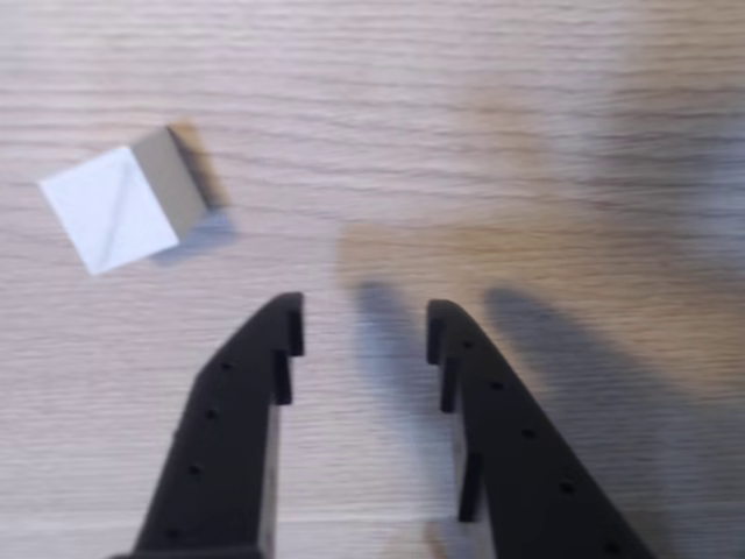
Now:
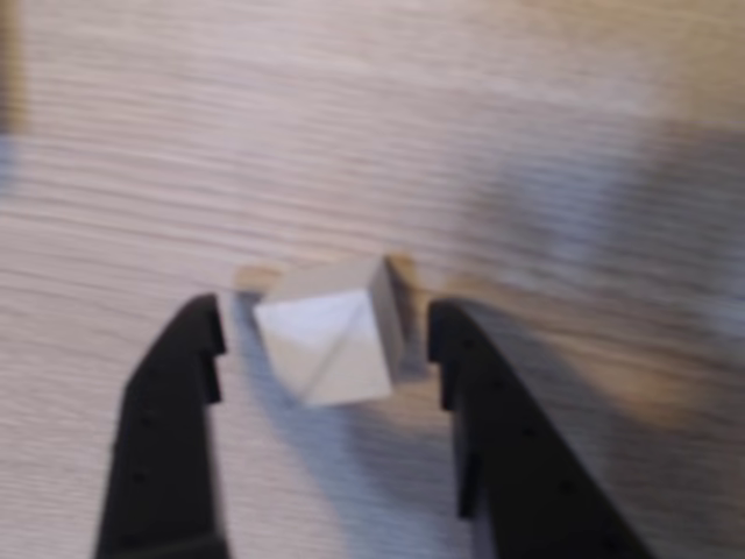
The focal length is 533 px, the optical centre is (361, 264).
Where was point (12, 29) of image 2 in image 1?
out of view
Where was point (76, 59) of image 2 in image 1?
out of view
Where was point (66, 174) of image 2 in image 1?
out of view
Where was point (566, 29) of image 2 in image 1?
out of view
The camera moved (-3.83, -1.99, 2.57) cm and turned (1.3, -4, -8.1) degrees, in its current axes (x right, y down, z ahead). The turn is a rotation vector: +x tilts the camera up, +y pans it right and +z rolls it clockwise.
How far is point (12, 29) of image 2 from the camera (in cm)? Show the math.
Match in image 1: out of view, so can't triangulate
Depth ≈ 12.7 cm
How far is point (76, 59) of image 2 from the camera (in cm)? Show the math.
Match in image 1: out of view, so can't triangulate
Depth ≈ 13.0 cm
